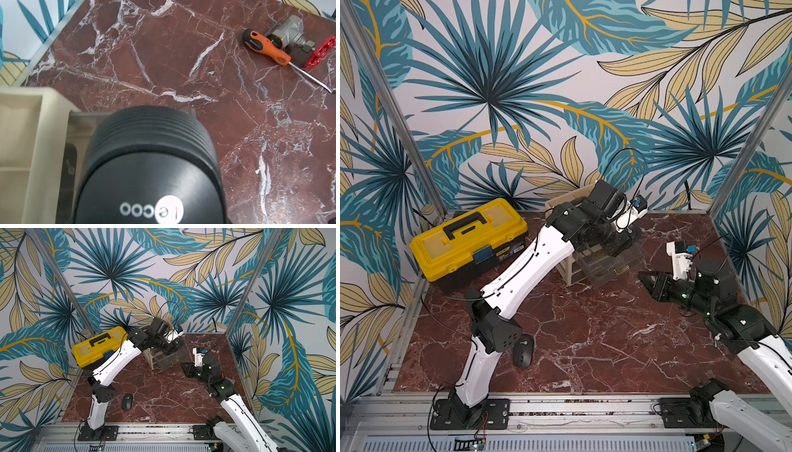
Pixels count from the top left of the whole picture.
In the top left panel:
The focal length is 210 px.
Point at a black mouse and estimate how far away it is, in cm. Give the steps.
Pixel: (148, 176)
Opposite edges: (74, 198), (224, 198)
Span in the image = 224 - 74 = 150 px
Real span: about 5.2 cm
Depth = focal length * real span / span in the image = 210 * 5.2 / 150 = 7.3 cm
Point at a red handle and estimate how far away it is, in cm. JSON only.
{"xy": [321, 52], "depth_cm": 37.8}
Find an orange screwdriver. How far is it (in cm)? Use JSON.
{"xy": [269, 47], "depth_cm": 41.9}
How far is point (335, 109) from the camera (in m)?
0.392
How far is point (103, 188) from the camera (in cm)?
7.0
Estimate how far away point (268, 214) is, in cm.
34.8
